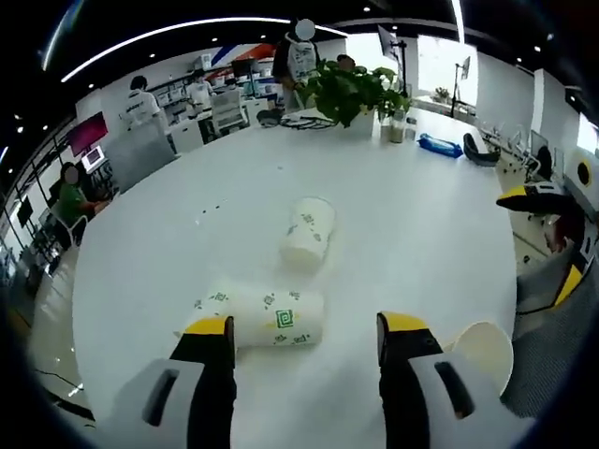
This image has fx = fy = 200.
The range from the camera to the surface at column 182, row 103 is 343 centimetres.
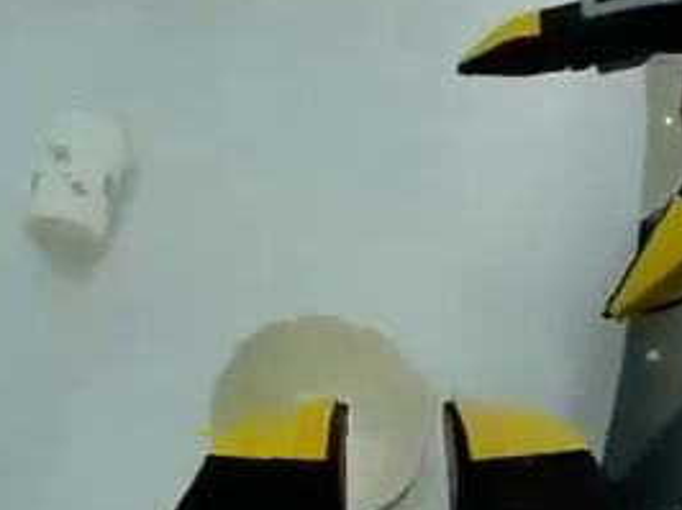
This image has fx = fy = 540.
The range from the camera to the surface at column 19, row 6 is 57 centimetres.
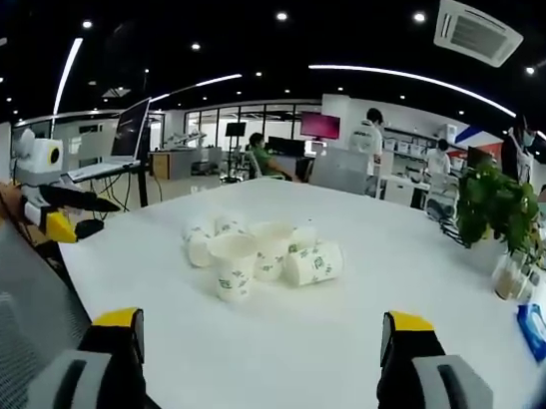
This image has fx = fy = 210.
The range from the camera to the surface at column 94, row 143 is 377 centimetres.
